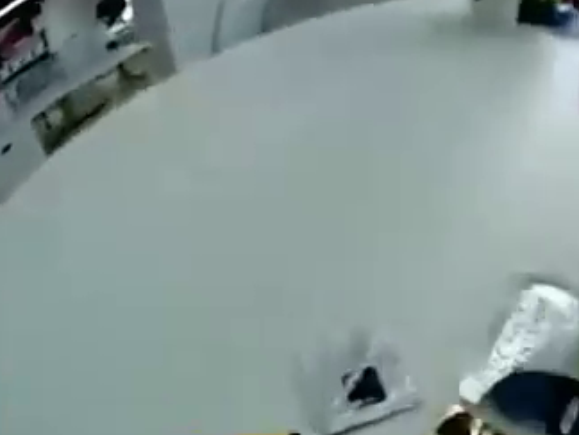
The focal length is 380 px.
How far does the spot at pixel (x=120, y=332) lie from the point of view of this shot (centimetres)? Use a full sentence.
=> The z-distance from the camera to the spot at pixel (x=120, y=332) is 28.8 centimetres.
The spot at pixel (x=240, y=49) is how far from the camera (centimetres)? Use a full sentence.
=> Relative to the camera, the spot at pixel (x=240, y=49) sits at a depth of 96.6 centimetres.
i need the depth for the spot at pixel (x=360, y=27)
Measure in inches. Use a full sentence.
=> Looking through the camera, the spot at pixel (x=360, y=27) is about 36.2 inches away.
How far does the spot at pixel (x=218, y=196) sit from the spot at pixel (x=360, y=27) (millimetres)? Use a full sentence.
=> In the real scene, the spot at pixel (x=360, y=27) and the spot at pixel (x=218, y=196) are separated by 748 millimetres, point to point.
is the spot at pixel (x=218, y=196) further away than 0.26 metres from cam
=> yes
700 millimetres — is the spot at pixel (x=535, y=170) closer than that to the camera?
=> yes
